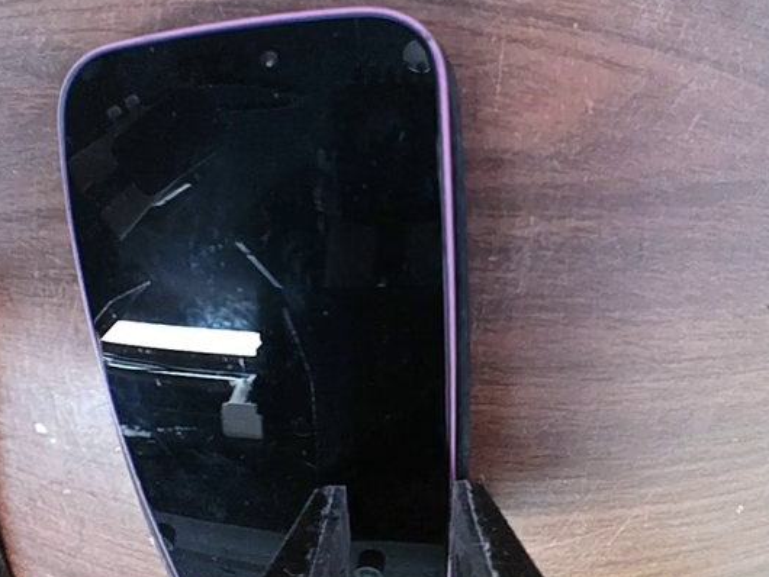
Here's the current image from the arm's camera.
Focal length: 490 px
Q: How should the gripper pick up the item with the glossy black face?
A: Grip it gently by its side edges, without pressing hard on the glass.
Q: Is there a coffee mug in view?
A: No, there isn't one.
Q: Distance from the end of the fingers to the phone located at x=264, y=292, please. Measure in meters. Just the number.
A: 0.053
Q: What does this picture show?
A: A smartphone with a dark, reflective screen and a pinkish-purple edge lies on a scuffed wood-grain surface, with dark gripper fingers at the bottom of the view.
